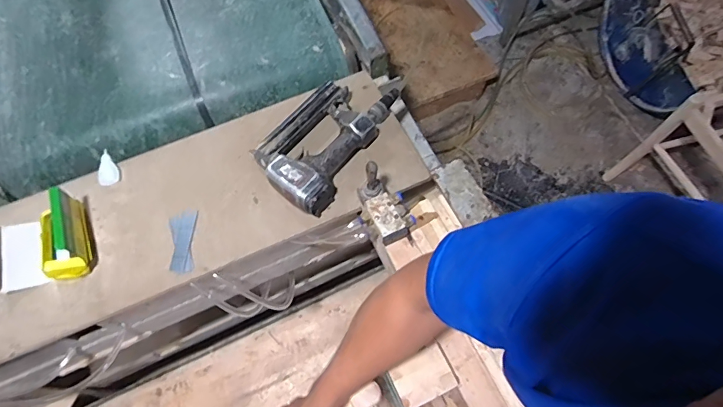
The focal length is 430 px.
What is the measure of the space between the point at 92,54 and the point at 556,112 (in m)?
1.612

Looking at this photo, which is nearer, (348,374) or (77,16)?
(348,374)

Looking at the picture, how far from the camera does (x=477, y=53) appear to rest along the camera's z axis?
68.30 inches

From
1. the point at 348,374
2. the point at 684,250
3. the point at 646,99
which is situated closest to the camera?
the point at 684,250

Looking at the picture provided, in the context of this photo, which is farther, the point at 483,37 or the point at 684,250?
the point at 483,37

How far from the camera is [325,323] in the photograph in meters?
1.077

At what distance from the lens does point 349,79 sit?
0.841 m

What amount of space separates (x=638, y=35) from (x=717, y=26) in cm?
28.5

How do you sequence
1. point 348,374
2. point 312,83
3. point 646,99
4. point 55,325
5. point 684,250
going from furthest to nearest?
point 646,99, point 312,83, point 55,325, point 348,374, point 684,250

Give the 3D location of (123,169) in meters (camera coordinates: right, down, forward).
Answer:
(-0.436, -0.062, 0.797)

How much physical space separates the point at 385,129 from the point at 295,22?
45.1 centimetres

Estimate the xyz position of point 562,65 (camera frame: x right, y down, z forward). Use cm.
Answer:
(85.3, -58.6, 184.1)

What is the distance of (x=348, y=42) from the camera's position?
1040 mm

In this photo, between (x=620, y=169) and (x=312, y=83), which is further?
(x=620, y=169)

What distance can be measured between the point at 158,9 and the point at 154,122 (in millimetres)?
316

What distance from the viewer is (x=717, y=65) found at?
157.8cm

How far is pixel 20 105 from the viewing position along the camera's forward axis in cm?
96.1

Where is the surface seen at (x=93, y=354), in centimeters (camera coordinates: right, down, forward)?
(-48.6, 27.4, 78.8)

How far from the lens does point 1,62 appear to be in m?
1.021

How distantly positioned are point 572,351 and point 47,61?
48.40 inches

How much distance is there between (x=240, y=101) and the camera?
3.297 ft

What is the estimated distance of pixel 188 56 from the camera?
1014 millimetres

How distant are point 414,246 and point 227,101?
1.914 feet
